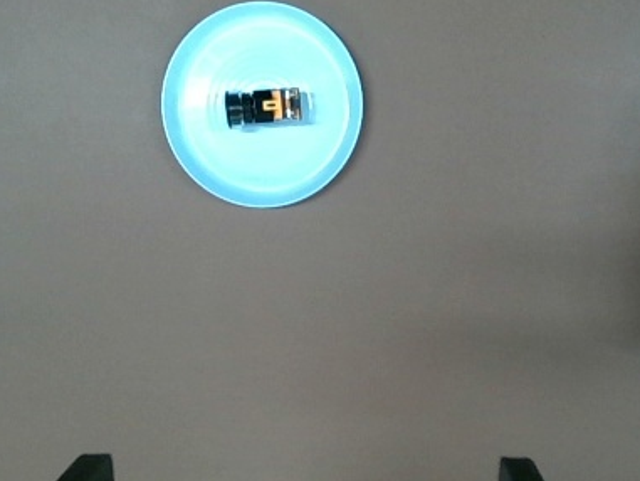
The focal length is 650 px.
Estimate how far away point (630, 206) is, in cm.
60.9
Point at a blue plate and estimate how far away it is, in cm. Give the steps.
Pixel: (251, 46)
Endpoints: (262, 2), (262, 207)
Span in the image = 207 - 2 = 205 px
Physical span ≈ 18.5 cm
Distance = focal length × physical span / span in the image = 650 × 18.5 / 205 = 58.7 cm
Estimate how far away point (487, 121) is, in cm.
60.3
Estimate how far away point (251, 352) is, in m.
0.644
